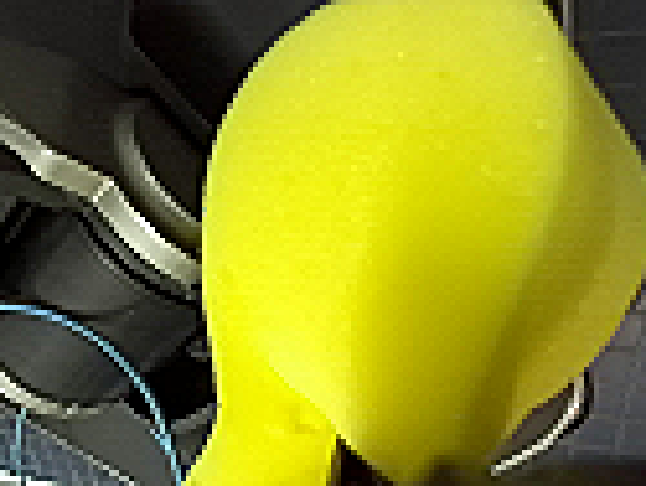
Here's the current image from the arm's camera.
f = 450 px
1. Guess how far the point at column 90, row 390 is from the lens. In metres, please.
0.269
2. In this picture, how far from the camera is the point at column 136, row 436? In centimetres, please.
35.9
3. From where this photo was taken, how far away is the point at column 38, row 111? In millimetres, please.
191
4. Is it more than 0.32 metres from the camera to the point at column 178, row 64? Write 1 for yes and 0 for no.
0
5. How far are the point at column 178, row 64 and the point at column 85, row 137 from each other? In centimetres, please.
6.7
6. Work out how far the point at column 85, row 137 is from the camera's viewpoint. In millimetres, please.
198
